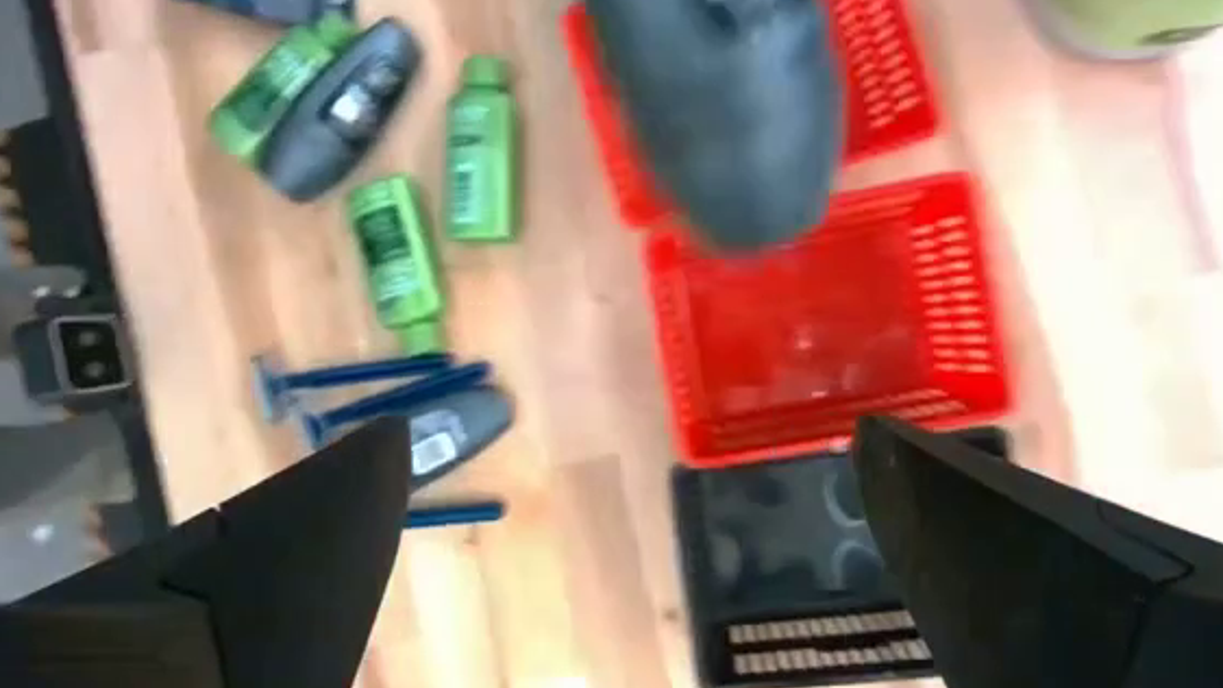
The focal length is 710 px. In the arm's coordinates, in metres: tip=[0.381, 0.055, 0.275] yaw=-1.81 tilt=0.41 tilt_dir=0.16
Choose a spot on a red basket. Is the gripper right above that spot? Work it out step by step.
Red basket: pixel (830, 329)
Where the gripper would land: (687, 380)
Gap right in the image ≈ 0.075 m
Gap up in the image ≈ 0.026 m
Image right, in the arm's axes = (cos(yaw), sin(yaw)) = (cos(-1.81), sin(-1.81)) = (-0.237, -0.972)
Image up, in the arm's axes = (-sin(yaw), cos(yaw)) = (0.972, -0.237)
Move = gap right × image right + gap up × image up = 0.075 × (-0.237, -0.972) + 0.026 × (0.972, -0.237) = (0.007, -0.079) m
Goal = tip + move = (0.381, 0.055) + (0.007, -0.079) = (0.388, -0.024) m
Length of the move = √(0.007² + (-0.079)²) = 0.079 m
Lined up (within 0.02 m)? 0.079 ≥ 0.02, so no
